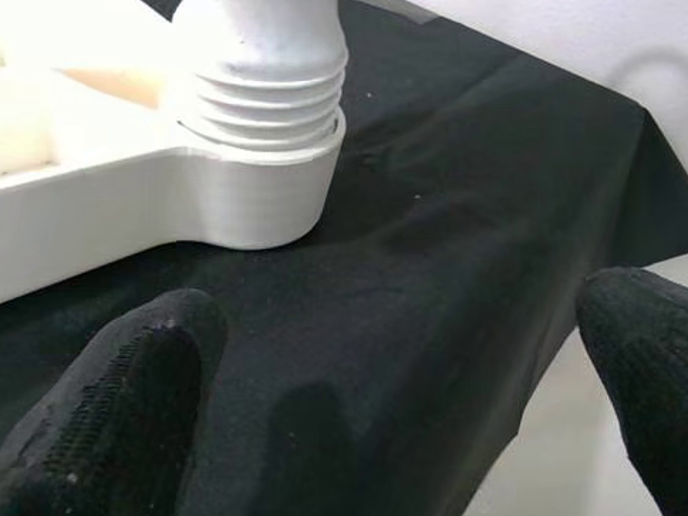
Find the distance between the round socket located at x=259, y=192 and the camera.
17.5 centimetres
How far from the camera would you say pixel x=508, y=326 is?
20.2 centimetres
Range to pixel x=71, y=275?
16.6 centimetres
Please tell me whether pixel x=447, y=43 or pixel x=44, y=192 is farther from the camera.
Pixel x=447, y=43
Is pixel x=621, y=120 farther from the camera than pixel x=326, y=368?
Yes
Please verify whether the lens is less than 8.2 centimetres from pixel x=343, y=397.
No
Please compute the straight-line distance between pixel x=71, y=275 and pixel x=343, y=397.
8.5 centimetres
